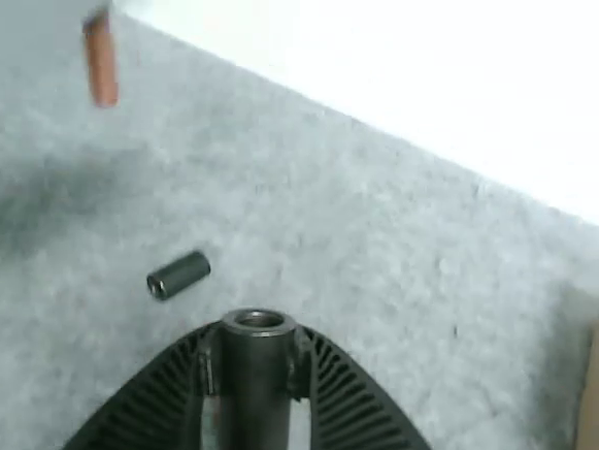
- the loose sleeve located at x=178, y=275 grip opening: 0.017m
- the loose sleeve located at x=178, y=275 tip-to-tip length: 0.037m
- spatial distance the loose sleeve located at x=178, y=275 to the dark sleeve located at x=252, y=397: 0.157m
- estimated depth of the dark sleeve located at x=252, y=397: 0.114m
